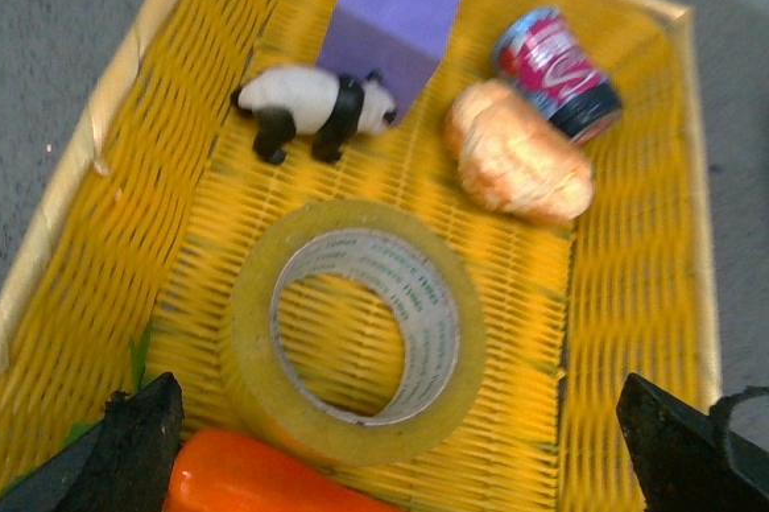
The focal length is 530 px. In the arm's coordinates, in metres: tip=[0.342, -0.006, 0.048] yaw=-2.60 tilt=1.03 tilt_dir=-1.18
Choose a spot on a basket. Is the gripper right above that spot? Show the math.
Basket: pixel (160, 197)
Going straight down, the gripper lands at: (291, 482)
Error right in the image ≈ -0.068 m
Error up in the image ≈ 0.117 m
Image right, in the arm's axes = (cos(yaw), sin(yaw)) = (cos(-2.60), sin(-2.60)) = (-0.857, -0.516)
Image up, in the arm's axes = (-sin(yaw), cos(yaw)) = (0.516, -0.857)
Move = error right × image right + error up × image up = -0.068 × (-0.857, -0.516) + 0.117 × (0.516, -0.857) = (0.119, -0.065) m
Goal = tip + move = (0.342, -0.006) + (0.119, -0.065) = (0.461, -0.071) m
Length of the move = √(0.119² + (-0.065)²) = 0.136 m
Lined up (within 0.02 m)? 0.136 ≥ 0.02, so no
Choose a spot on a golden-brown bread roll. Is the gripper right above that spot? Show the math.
Golden-brown bread roll: pixel (521, 169)
Going straight down, the gripper lands at: (291, 482)
Error right in the image ≈ 0.105 m
Error up in the image ≈ 0.153 m
Image right, in the arm's axes = (cos(yaw), sin(yaw)) = (cos(-2.60), sin(-2.60)) = (-0.857, -0.516)
Image up, in the arm's axes = (-sin(yaw), cos(yaw)) = (0.516, -0.857)
Move = error right × image right + error up × image up = 0.105 × (-0.857, -0.516) + 0.153 × (0.516, -0.857) = (-0.011, -0.185) m
Goal = tip + move = (0.342, -0.006) + (-0.011, -0.185) = (0.331, -0.191) m
Length of the move = √((-0.011)² + (-0.185)²) = 0.185 m
Lined up (within 0.02 m)? 0.185 ≥ 0.02, so no
